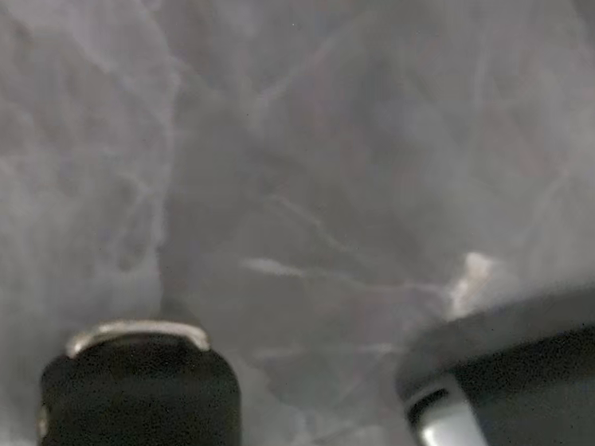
Q1. Please tell me the depth of pixel (535,275) as seen from the camera. [cm] A rough figure will do. Digits only.
A1. 12

Q2. Please tell me the depth of pixel (519,255) as seen from the camera. [cm] A rough figure will do. Digits only.
A2. 12

Q3. Please tell me the depth of pixel (18,286) as seen from the camera. [cm] A rough figure will do. Digits only.
A3. 8

Q4. Please tell me the depth of pixel (69,389) as seen from the camera. [cm] A rough figure will do. Digits only.
A4. 7

Q5. Please tell me the depth of pixel (26,330) as seen from the camera. [cm] A rough figure will do. Digits only.
A5. 8

Q6. Please tell me the depth of pixel (89,176) as seen from the camera. [cm] A rough figure will do. Digits only.
A6. 8

Q7. Camera-to-pixel (518,373) range? [cm] A rough figure will do. Digits only.
A7. 11

